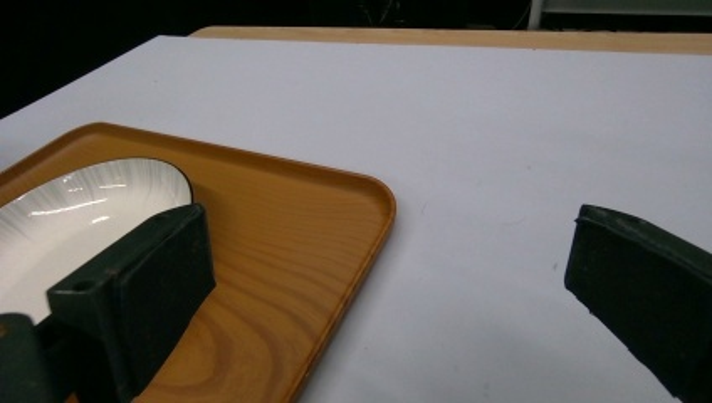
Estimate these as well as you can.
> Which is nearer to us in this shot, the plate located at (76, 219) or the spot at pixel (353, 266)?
the spot at pixel (353, 266)
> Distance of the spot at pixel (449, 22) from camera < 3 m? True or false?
true
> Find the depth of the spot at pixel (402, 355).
0.168 m
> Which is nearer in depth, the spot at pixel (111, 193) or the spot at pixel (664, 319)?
the spot at pixel (664, 319)
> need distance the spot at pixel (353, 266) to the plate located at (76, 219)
0.217 m
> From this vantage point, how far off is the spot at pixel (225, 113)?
0.376 m
